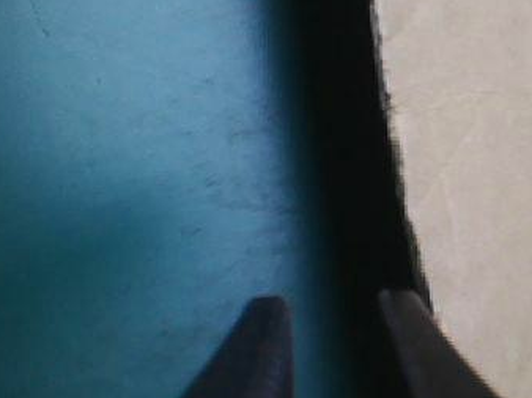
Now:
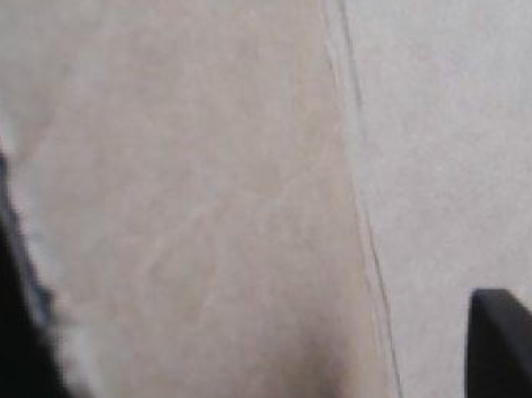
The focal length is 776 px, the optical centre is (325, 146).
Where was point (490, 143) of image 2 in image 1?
out of view
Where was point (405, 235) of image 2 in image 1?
out of view
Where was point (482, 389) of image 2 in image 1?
on the gripper
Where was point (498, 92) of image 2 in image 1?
out of view
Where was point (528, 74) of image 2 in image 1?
out of view
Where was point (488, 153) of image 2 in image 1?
out of view
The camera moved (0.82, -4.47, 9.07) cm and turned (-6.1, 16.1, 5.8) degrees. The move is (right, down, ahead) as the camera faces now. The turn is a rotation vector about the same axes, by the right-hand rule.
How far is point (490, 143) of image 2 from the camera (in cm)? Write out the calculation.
In image 1: out of view, so can't triangulate
Depth ≈ 20.3 cm
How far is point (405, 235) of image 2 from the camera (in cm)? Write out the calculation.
In image 1: out of view, so can't triangulate
Depth ≈ 18.6 cm
